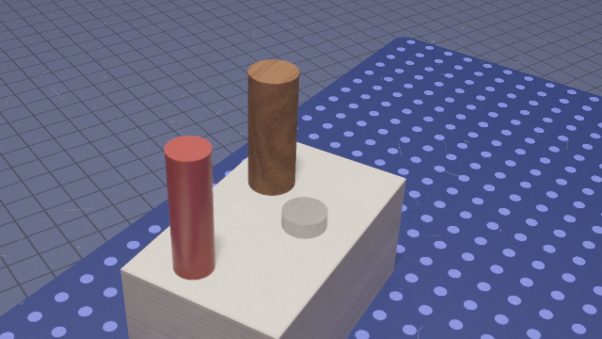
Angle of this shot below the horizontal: 35 deg
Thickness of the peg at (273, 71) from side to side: 2cm
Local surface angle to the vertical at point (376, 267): 0 deg
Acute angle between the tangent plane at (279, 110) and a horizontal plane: 90 deg
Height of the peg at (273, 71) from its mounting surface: 5cm
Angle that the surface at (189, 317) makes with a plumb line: 0 deg
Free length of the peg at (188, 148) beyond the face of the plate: 5cm
